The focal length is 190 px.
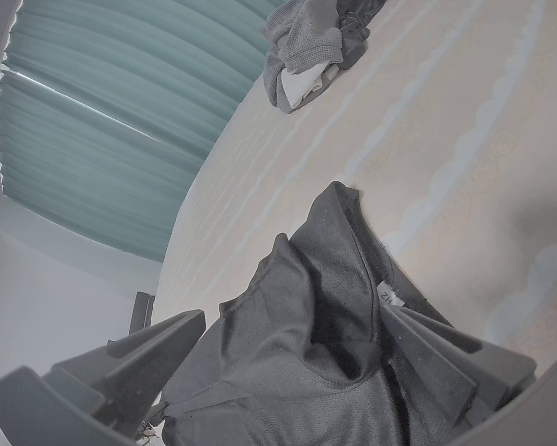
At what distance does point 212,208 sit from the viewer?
0.52 metres

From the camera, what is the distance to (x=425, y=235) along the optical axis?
9.6cm

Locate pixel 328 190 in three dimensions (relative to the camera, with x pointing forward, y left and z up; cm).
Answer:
(13.8, -3.7, 2.4)

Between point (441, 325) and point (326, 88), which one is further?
point (326, 88)

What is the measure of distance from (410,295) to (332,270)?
0.161 ft

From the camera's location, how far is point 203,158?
159.4 cm

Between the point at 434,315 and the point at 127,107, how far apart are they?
189.4 cm

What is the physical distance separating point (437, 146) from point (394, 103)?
0.07 meters

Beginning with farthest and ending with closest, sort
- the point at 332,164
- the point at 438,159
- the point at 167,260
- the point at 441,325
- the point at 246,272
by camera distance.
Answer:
the point at 167,260 → the point at 246,272 → the point at 332,164 → the point at 438,159 → the point at 441,325

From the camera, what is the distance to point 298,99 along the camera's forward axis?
27.0 centimetres

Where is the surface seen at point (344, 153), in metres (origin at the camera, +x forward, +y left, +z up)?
(0.173, -0.064, 0.066)

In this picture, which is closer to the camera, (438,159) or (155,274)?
(438,159)

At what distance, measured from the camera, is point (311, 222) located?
0.14 m

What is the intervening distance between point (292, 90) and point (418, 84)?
20.3 centimetres

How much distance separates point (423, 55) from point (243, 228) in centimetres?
31.6

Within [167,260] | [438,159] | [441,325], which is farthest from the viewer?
[167,260]

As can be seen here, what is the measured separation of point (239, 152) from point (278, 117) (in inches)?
7.09

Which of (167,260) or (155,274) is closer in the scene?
(167,260)

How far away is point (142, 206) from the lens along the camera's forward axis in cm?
178.5

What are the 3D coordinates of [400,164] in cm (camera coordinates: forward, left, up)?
(12.2, -8.8, 4.2)

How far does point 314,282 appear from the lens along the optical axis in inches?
5.01

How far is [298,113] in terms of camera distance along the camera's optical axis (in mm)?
292

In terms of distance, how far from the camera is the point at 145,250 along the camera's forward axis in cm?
220.4
